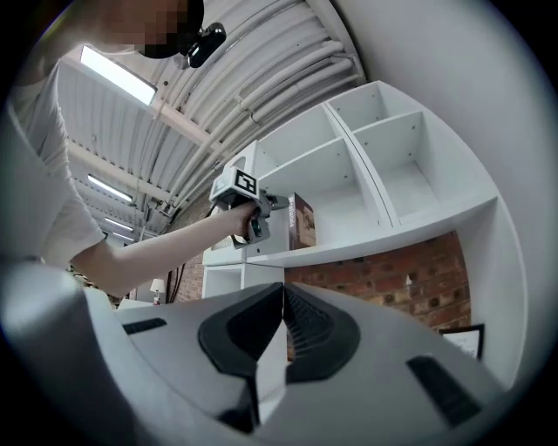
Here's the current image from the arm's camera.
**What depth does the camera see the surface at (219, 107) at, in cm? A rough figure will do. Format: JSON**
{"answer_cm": 117}

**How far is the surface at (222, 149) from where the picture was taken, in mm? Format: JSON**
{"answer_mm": 1298}

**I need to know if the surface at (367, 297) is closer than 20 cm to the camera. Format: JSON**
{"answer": false}

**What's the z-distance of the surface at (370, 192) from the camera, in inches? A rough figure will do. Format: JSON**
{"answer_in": 11}

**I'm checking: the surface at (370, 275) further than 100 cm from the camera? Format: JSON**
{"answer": false}

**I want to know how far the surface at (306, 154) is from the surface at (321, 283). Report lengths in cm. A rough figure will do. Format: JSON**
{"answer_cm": 51}

